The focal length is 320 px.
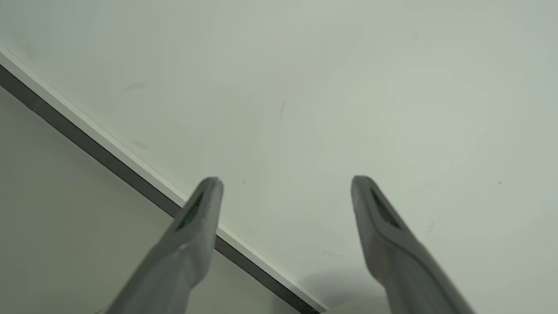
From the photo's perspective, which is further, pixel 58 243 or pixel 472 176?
pixel 472 176

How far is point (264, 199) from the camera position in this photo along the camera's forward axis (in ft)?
2.305

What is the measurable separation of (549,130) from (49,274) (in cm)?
89.7

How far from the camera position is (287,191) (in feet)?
2.255

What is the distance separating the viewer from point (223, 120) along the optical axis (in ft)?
1.999

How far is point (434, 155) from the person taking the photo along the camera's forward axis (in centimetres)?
62.4

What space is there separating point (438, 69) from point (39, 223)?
71.3 cm

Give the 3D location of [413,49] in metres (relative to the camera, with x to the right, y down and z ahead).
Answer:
(0.221, -0.177, 0.526)

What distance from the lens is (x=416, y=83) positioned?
55.3 centimetres

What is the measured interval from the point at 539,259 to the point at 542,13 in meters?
0.581

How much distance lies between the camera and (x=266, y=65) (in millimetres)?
551

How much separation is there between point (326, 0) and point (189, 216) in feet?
1.614

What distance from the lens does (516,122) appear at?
580mm

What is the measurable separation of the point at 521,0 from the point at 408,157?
30.7cm

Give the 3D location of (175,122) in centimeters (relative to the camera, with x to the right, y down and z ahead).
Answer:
(-19.9, -6.5, 61.8)

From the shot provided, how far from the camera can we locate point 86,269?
0.531m

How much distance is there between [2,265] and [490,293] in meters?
1.042

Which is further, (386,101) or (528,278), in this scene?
(528,278)

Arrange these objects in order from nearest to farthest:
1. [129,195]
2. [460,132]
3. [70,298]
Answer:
[70,298], [460,132], [129,195]

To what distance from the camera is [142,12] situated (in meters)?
0.517

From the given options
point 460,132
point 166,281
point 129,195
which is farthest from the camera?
point 129,195

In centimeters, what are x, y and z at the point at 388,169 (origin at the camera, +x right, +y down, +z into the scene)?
(22.0, 2.6, 64.5)
